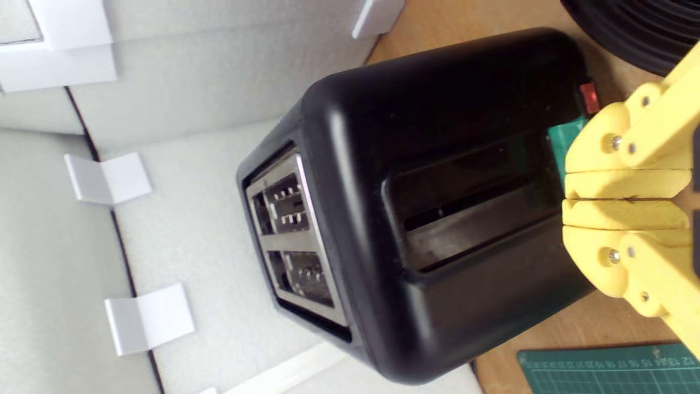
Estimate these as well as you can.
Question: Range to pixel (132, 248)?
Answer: Pixel (132, 248) sits about 27.3 inches away.

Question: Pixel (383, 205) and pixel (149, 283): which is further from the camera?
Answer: Pixel (149, 283) is further away.

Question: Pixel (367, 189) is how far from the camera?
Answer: Roughly 10.6 inches from the viewpoint.

